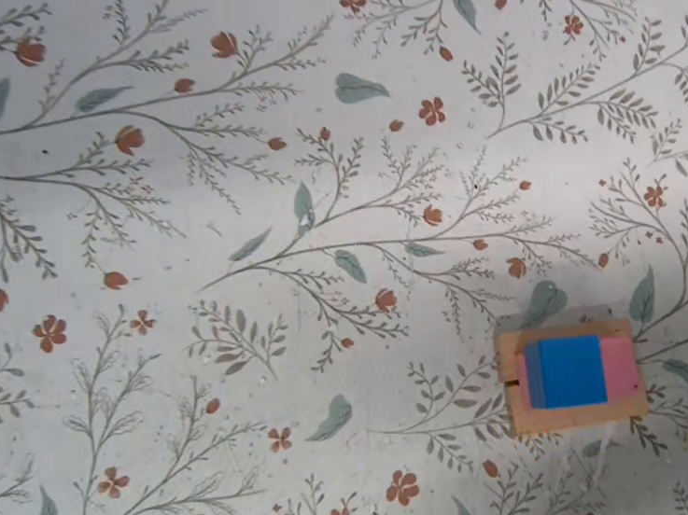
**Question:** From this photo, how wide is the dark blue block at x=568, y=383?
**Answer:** I'd put it at 0.035 m.

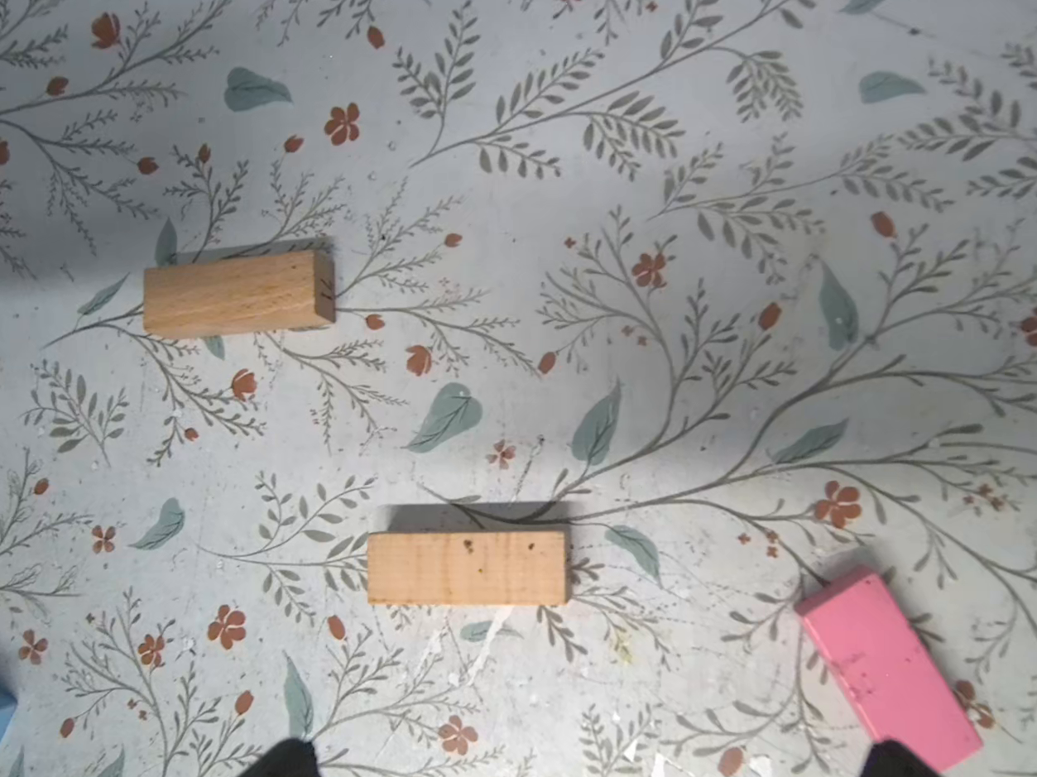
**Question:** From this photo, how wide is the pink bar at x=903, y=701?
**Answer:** I'd put it at 0.029 m.

